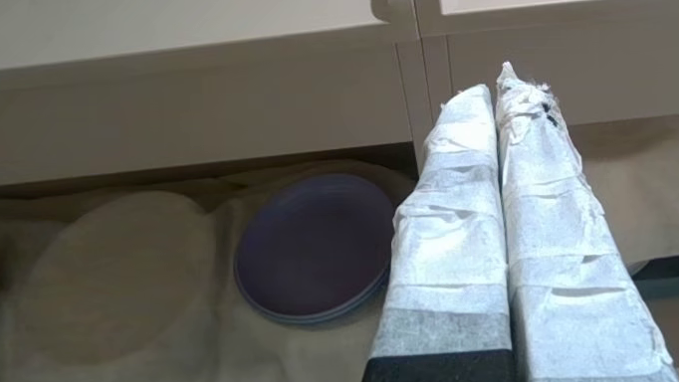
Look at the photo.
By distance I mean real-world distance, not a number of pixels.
Work out how far point [575, 81] is from point [287, 243].
Answer:
48.4cm.
What is the depth value of point [32, 55]?
Answer:
39.2cm.
Point [287, 243] is it farther from camera than point [46, 103]?
Answer:
Yes.
90cm: is point [161, 25] farther than that from the camera?
Answer:
No.
